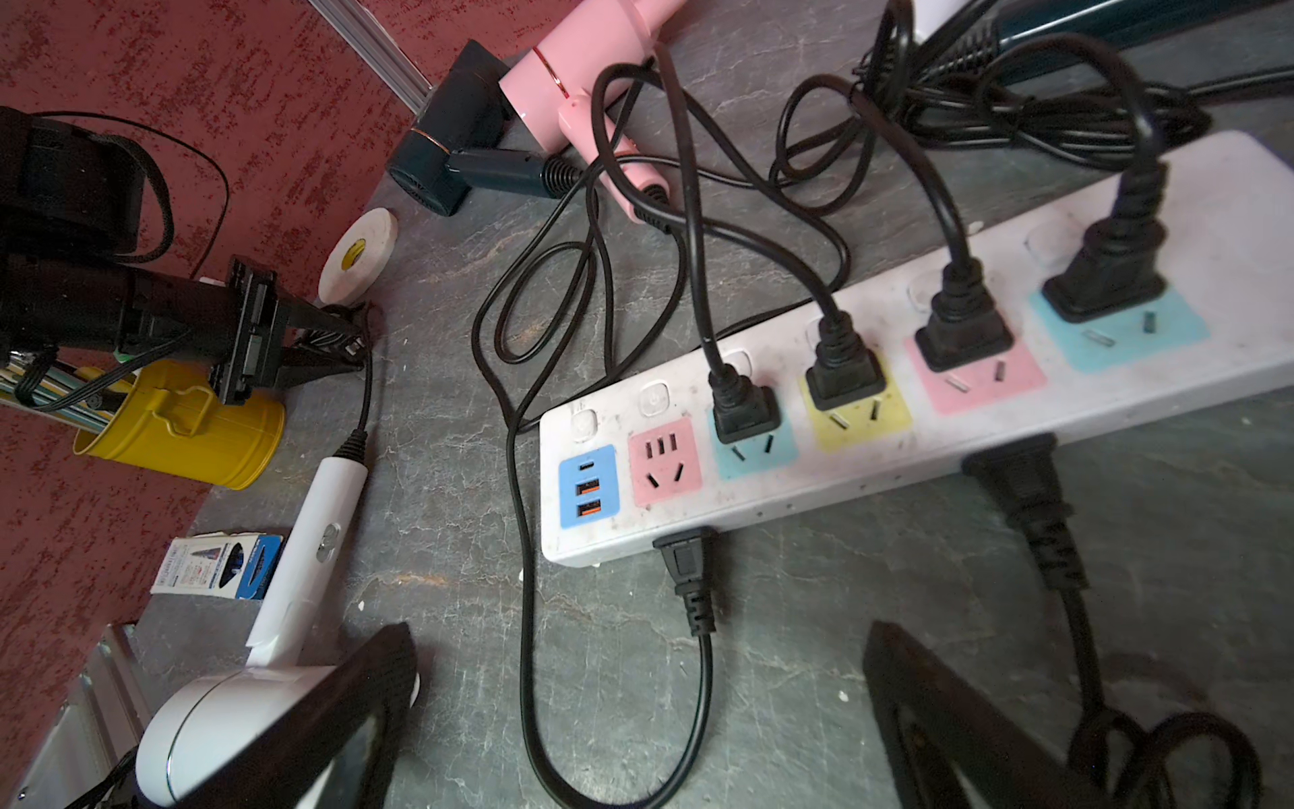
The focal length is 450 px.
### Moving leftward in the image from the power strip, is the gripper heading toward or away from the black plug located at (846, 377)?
toward

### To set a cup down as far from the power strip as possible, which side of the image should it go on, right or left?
left

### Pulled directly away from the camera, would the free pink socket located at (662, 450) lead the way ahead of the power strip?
yes

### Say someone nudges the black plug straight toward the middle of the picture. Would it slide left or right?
left

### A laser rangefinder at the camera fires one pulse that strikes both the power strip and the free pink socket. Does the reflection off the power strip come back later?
no

